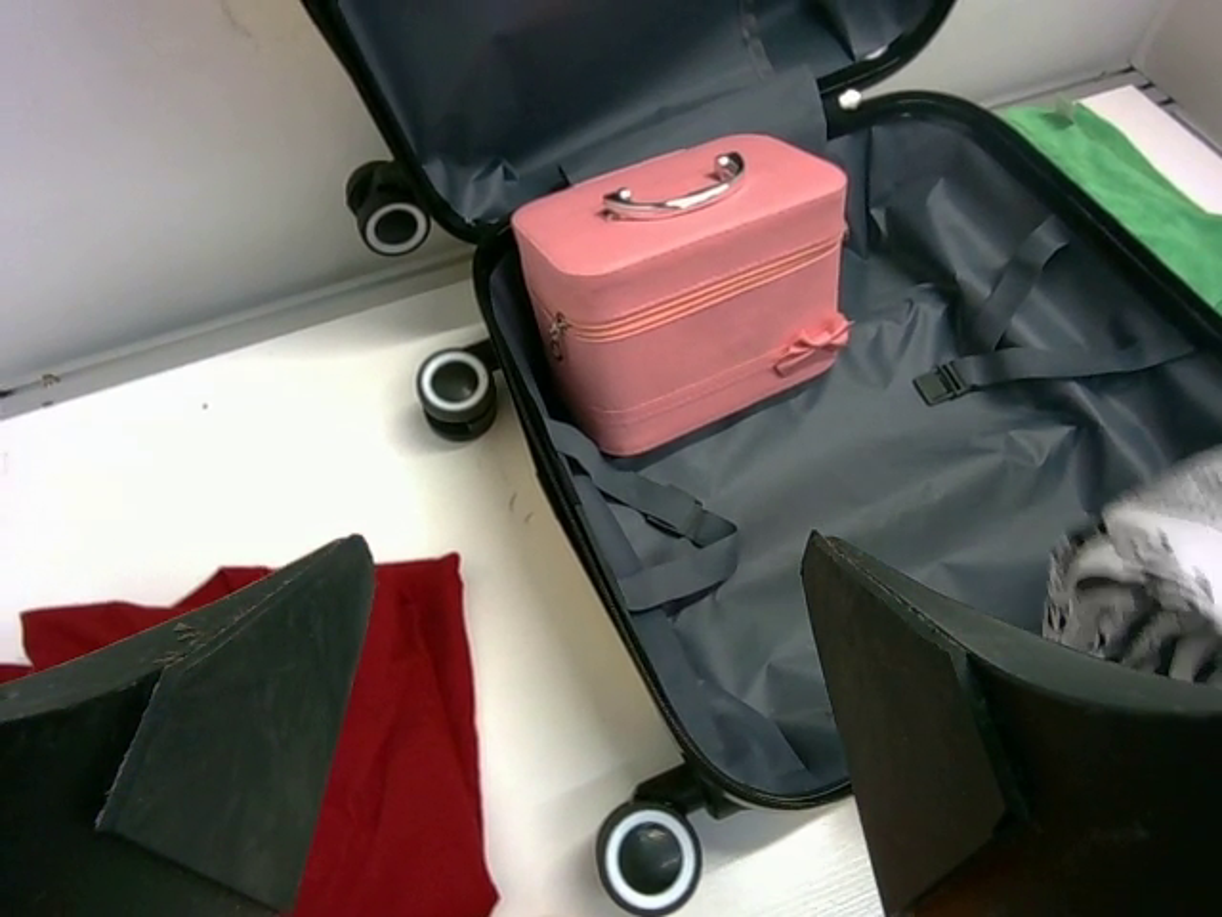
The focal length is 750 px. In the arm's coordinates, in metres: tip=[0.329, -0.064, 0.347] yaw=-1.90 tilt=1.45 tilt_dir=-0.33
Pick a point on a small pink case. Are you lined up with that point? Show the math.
Small pink case: at (690, 304)
Where the gripper would land if lowered straight down: (616, 803)
Gap right in the picture ≈ 0.049 m
Gap up in the picture ≈ 0.256 m
Picture right, in the arm's axes = (cos(yaw), sin(yaw)) = (cos(-1.90), sin(-1.90)) = (-0.323, -0.946)
Picture up, in the arm's axes = (-sin(yaw), cos(yaw)) = (0.946, -0.323)
Move = gap right × picture right + gap up × picture up = 0.049 × (-0.323, -0.946) + 0.256 × (0.946, -0.323) = (0.226, -0.129) m
New position = tip + move = (0.329, -0.064) + (0.226, -0.129) = (0.555, -0.193) m
Distance to move = √(0.226² + (-0.129)²) = 0.260 m
Lined up (within 0.02 m)? 0.260 ≥ 0.02, so no
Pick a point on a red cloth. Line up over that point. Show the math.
Red cloth: at (396, 851)
Where the gripper would land if lowered straight down: (616, 803)
Gap right in the picture ≈ -0.120 m
Gap up in the picture ≈ -0.021 m
Picture right, in the arm's axes = (cos(yaw), sin(yaw)) = (cos(-1.90), sin(-1.90)) = (-0.323, -0.946)
Picture up, in the arm's axes = (-sin(yaw), cos(yaw)) = (0.946, -0.323)
Move = gap right × picture right + gap up × picture up = -0.120 × (-0.323, -0.946) + (-0.021) × (0.946, -0.323) = (0.019, 0.120) m
New position = tip + move = (0.329, -0.064) + (0.019, 0.120) = (0.348, 0.056) m
Distance to move = √(0.019² + 0.120²) = 0.121 m
Lined up already (within 0.02 m)? 0.121 ≥ 0.02, so no
